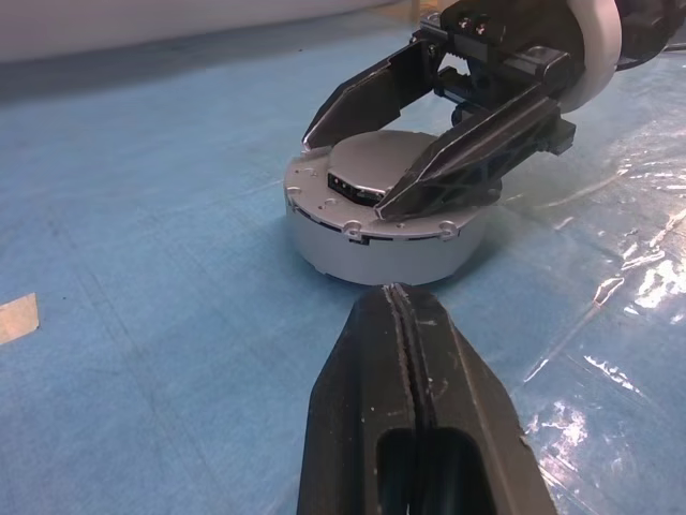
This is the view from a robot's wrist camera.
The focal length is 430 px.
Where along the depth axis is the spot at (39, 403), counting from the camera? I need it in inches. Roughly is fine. 6 inches
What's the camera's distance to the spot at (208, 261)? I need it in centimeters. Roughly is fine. 20 centimeters
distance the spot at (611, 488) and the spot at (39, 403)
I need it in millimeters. 182 millimeters
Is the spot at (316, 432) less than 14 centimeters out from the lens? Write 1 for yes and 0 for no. 1
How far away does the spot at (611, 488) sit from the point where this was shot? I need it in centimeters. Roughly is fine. 12 centimeters
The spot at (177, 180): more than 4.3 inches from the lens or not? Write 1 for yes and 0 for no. 1
